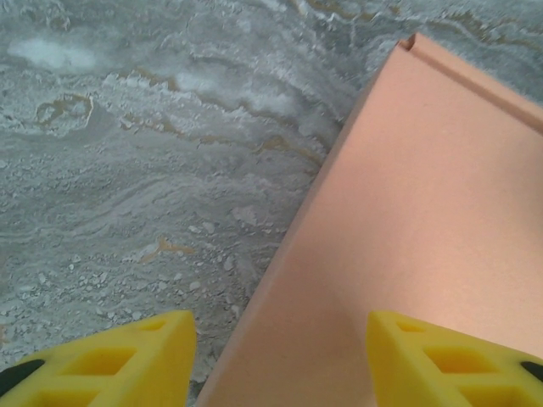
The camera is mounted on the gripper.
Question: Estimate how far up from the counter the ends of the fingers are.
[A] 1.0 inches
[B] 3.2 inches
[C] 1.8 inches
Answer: C

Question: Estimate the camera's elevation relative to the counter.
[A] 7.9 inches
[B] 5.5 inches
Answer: B

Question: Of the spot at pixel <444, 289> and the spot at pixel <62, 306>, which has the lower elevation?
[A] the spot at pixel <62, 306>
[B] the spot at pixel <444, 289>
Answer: A

